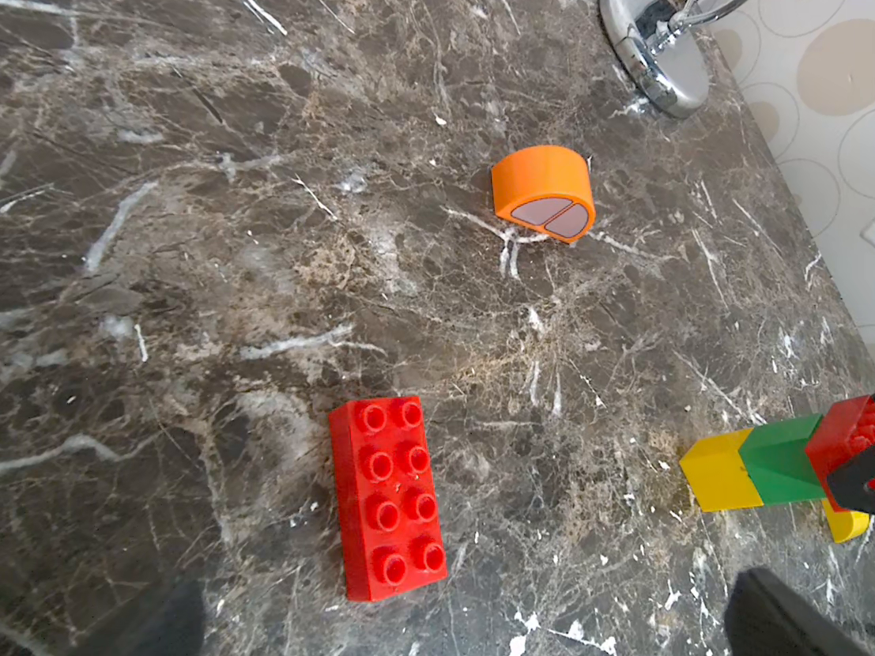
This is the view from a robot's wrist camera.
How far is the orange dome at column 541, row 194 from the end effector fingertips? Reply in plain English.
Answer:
It measures 23.1 centimetres.
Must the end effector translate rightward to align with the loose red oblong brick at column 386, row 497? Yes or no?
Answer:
No.
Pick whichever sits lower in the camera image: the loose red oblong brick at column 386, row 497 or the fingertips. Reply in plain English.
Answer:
The fingertips are lower in the camera image.
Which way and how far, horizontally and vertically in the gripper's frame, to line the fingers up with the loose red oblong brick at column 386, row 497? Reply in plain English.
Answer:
Shift 2.7 centimetres left and 5.8 centimetres down.
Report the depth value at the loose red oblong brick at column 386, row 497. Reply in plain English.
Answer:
Looks like 19.1 centimetres.
